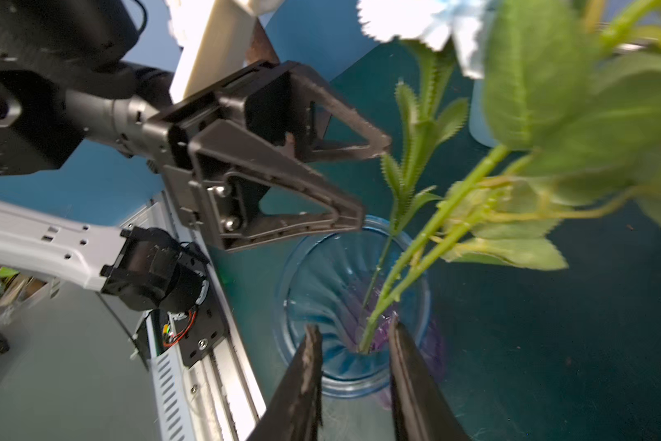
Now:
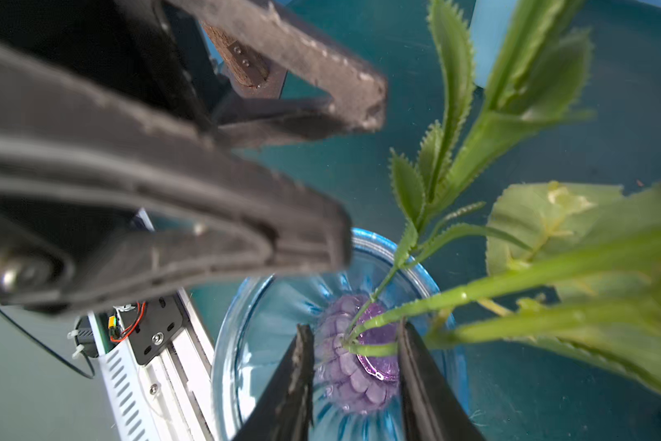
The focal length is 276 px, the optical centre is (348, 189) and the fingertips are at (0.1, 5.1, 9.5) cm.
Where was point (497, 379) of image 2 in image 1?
[502, 400]
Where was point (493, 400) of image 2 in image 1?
[498, 421]
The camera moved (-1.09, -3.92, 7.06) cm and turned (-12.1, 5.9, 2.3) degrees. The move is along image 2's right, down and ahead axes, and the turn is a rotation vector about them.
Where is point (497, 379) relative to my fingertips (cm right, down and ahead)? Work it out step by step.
Same point in image 1: (502, 400)
Lens distortion: small
Without the rotation = (502, 400) rotated by (12.1, -5.9, -2.3) degrees = (457, 308)
Parallax in y = 308 - 379 = -71 px
Pixels from centre = 308 - 189 = 119 px
Depth = (focal length * move down - pixels from centre * move ahead) / parallax = (276 * (-3.92) - 119 * 7.06) / (-71) = (-1081.92 - 840.14) / (-71) = -1922.06 / (-71) = 27.1 cm
Right of the camera ≈ 14.7 cm
Down from the camera ≈ 17.5 cm
From the fingertips = (right, down, depth) - fingertips = (14.7, 17.5, 27.1) - (0.1, 5.1, 9.5) = (14.6, 12.4, 17.6) cm
Would the fingertips close on that exact spot? no
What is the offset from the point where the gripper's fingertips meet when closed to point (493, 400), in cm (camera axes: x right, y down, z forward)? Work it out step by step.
Same point in image 1: (498, 421)
Lens distortion: small
Without the rotation = (498, 421) rotated by (12.1, -5.9, -2.3) degrees = (453, 324)
Parallax in y = 324 - 400 = -76 px
Pixels from centre = 324 - 189 = 135 px
Depth = (focal length * move down - pixels from centre * move ahead) / parallax = (276 * (-3.92) - 135 * 7.06) / (-76) = (-1081.92 - 953.1) / (-76) = -2035.02 / (-76) = 26.8 cm
Right of the camera ≈ 14.1 cm
Down from the camera ≈ 19.3 cm
From the fingertips = (right, down, depth) - fingertips = (14.1, 19.3, 26.8) - (0.1, 5.1, 9.5) = (14.0, 14.2, 17.3) cm
Would the fingertips close on that exact spot? no
